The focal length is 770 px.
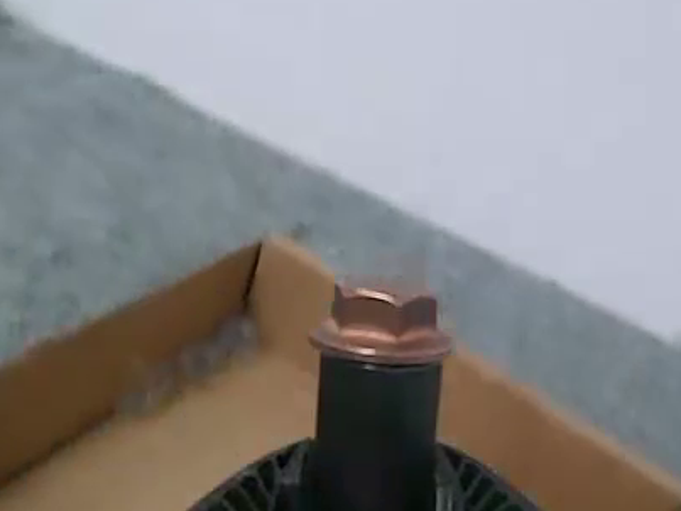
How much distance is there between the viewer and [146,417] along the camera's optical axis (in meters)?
0.270

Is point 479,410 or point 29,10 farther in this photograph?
point 29,10

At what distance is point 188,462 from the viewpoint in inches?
10.15

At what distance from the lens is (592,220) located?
391mm

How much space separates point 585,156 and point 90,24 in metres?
0.297

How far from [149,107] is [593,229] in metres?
0.264

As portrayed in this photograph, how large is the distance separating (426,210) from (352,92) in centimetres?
7.6

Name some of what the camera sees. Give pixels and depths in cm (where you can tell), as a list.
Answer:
- black sleeve (370, 454): 11.4 cm
- copper bolt (382, 322)
- open cardboard box (65, 471): 25.0 cm

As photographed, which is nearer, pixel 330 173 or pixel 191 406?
pixel 191 406

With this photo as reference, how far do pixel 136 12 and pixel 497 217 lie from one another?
0.776 feet

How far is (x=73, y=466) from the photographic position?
0.252 metres

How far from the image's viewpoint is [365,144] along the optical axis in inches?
16.83

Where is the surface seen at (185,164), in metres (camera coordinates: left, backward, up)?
(0.084, -0.424, 0.049)

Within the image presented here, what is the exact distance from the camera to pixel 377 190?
0.438 m

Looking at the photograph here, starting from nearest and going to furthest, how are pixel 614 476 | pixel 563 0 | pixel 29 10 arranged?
pixel 614 476 < pixel 563 0 < pixel 29 10

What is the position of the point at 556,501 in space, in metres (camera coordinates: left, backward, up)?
(-0.077, -0.263, -0.087)

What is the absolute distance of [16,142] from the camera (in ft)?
1.322

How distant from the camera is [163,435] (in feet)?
0.871
